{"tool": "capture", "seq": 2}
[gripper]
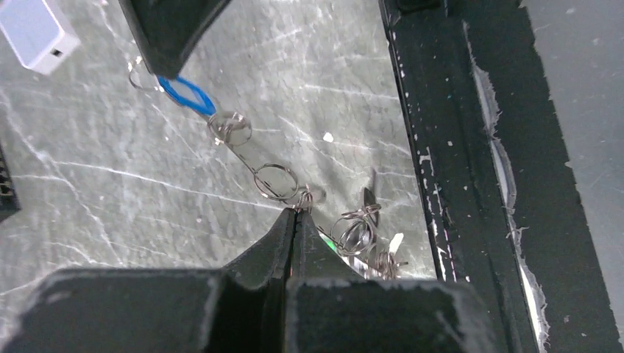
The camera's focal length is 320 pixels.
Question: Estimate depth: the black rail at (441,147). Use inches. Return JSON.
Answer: {"value_in": 11.1}

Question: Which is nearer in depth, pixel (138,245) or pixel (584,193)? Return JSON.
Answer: {"value": "pixel (584,193)"}

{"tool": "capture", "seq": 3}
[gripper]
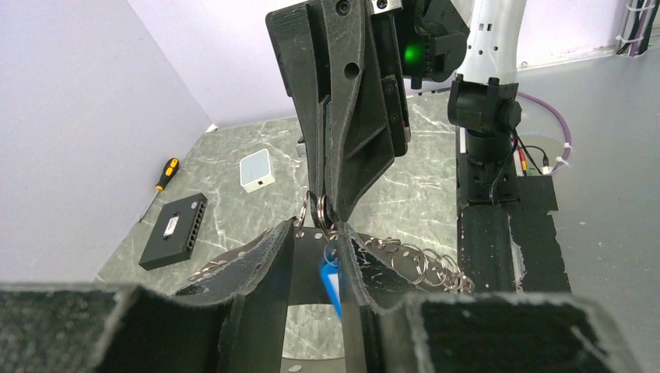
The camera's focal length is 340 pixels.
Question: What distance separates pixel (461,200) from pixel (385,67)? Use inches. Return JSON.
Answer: {"value_in": 14.4}

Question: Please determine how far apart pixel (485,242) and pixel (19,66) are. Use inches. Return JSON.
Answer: {"value_in": 32.5}

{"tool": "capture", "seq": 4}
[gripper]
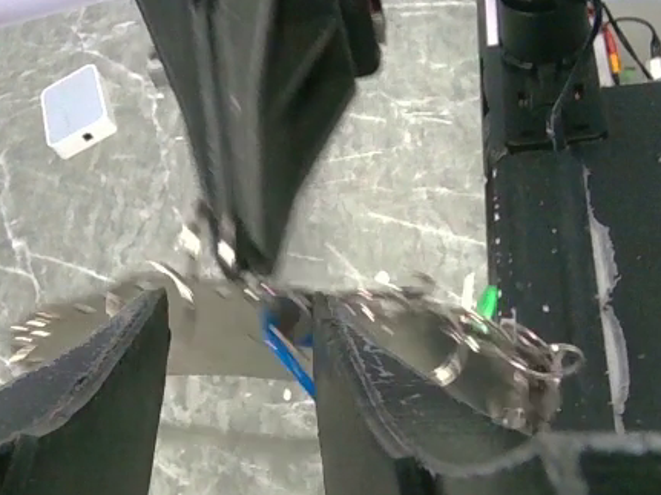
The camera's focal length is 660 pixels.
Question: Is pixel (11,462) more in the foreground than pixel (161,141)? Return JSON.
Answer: {"value": true}

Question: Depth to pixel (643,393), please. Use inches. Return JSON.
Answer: {"value_in": 15.4}

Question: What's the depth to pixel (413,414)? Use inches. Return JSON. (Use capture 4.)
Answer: {"value_in": 3.3}

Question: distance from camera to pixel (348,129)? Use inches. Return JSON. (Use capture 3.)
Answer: {"value_in": 6.7}

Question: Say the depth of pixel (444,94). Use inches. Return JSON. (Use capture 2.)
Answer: {"value_in": 11.2}

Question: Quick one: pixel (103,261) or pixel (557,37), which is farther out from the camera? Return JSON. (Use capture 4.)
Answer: {"value": "pixel (103,261)"}

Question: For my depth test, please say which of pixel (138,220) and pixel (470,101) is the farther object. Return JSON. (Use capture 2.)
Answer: {"value": "pixel (138,220)"}

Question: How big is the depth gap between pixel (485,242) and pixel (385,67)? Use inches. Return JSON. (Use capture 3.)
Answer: {"value_in": 9.9}

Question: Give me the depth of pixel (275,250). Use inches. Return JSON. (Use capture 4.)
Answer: {"value_in": 6.5}

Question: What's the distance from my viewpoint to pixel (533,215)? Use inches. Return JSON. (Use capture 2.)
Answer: {"value_in": 10.2}

